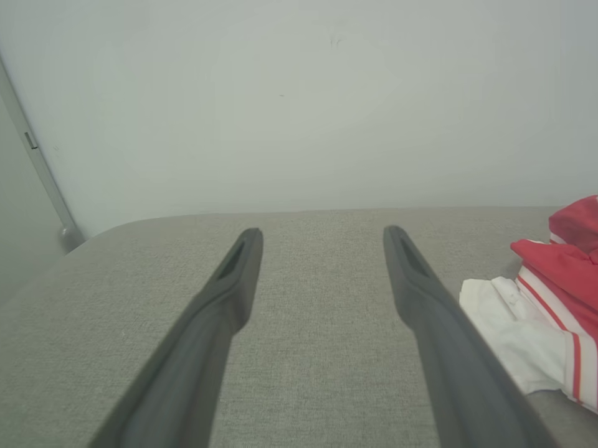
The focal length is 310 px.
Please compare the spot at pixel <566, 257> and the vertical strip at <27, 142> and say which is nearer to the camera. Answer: The spot at pixel <566, 257>
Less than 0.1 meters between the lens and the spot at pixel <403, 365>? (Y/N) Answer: N
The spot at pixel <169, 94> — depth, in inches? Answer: 24.0 inches
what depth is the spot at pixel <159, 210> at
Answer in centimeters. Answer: 73.9 centimeters
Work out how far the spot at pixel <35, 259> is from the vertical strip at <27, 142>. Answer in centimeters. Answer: 25.0 centimeters
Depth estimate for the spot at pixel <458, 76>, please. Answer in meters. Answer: 0.522 meters
